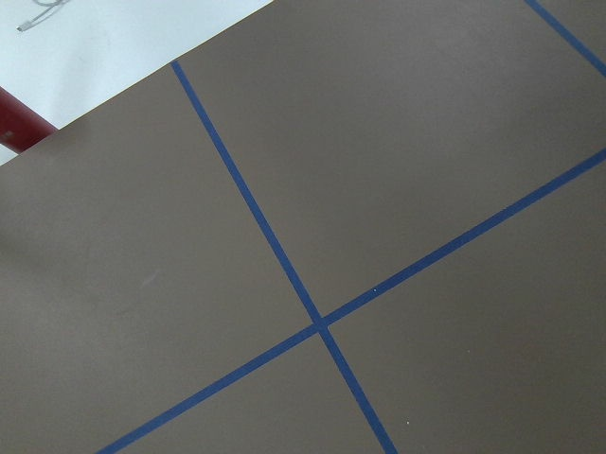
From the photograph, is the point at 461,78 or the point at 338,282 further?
the point at 461,78

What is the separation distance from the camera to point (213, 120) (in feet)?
1.790

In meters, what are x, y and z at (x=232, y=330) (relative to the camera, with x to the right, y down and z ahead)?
(-0.074, 0.108, 0.464)

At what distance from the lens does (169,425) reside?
0.447 meters

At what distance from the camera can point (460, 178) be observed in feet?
1.530

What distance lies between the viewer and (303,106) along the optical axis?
528mm

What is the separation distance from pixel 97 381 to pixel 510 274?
17.50 inches

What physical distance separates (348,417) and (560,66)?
436mm

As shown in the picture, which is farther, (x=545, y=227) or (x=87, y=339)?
(x=87, y=339)

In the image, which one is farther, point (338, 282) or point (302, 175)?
point (302, 175)

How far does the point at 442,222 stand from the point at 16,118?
1.887 feet

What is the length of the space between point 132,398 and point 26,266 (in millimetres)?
218

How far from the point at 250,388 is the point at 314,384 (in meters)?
0.066

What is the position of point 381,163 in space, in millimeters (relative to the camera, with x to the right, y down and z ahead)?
(87, -73, 488)

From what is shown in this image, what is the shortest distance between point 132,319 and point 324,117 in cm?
31.7

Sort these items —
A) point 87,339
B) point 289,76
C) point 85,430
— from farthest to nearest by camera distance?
point 289,76, point 87,339, point 85,430

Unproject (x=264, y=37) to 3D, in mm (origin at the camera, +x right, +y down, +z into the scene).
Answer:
(-50, -248, 569)

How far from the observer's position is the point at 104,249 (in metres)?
0.521

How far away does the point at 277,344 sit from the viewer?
45.1 centimetres

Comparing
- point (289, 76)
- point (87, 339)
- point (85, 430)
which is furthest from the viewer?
point (289, 76)

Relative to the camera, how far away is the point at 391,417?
41.1cm

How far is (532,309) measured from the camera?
41.6cm

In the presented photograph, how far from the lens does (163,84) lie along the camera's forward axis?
577 millimetres
